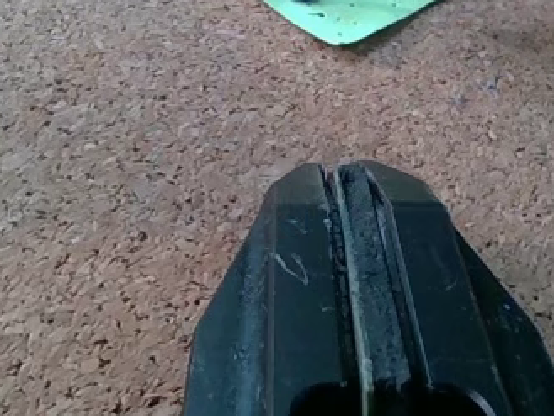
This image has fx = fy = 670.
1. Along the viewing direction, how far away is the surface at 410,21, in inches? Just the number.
5.9
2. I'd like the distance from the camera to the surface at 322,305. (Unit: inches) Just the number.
2.6
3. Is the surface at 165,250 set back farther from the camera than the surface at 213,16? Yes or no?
No.
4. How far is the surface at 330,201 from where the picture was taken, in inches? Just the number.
3.3
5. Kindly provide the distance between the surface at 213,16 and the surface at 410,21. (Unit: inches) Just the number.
1.8
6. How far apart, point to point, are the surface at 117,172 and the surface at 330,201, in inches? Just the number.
1.8
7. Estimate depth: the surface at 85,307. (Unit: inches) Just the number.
3.9
